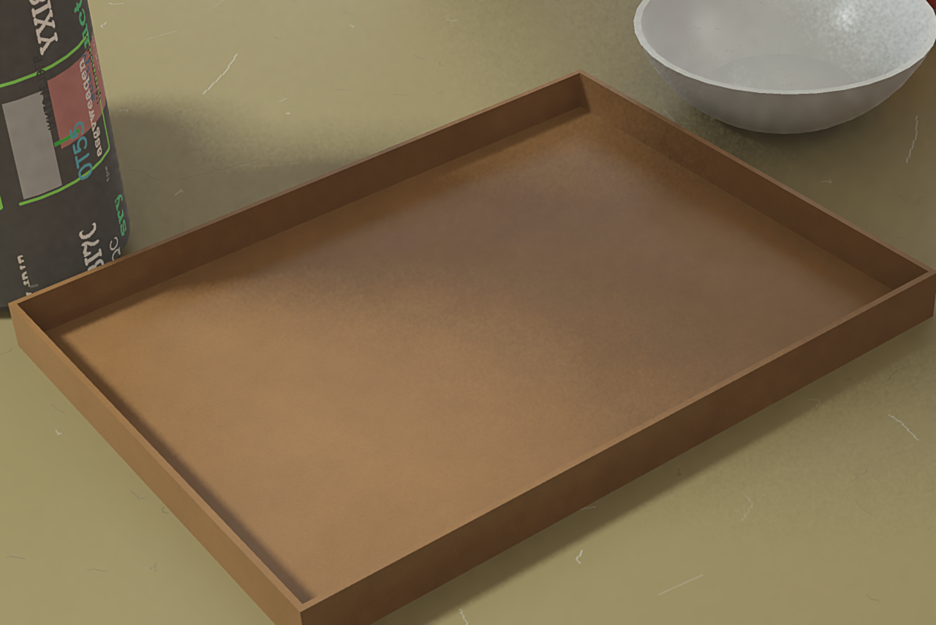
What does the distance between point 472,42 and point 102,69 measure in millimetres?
171

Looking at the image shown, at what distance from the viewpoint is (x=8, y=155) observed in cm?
65.1

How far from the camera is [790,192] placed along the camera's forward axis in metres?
0.695

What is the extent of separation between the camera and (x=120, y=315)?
68.1cm

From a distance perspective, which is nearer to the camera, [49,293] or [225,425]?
[225,425]

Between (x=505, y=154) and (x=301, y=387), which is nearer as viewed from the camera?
(x=301, y=387)

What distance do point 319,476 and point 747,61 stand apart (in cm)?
31.8

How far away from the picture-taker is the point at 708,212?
716 mm

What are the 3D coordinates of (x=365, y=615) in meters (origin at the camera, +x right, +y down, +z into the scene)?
(-0.030, 0.090, 0.546)

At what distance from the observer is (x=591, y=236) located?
0.707m

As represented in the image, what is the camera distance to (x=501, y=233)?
712 mm

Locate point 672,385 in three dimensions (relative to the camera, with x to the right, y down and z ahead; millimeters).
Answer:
(70, 25, 630)

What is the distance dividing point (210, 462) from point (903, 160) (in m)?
0.315

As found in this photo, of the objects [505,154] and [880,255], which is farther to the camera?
[505,154]

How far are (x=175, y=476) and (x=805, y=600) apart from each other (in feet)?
0.651

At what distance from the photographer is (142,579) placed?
22.45 inches

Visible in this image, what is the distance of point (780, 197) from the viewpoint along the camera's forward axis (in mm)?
701

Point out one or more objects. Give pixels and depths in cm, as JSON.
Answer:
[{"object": "tray", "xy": [459, 342], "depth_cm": 65.6}]
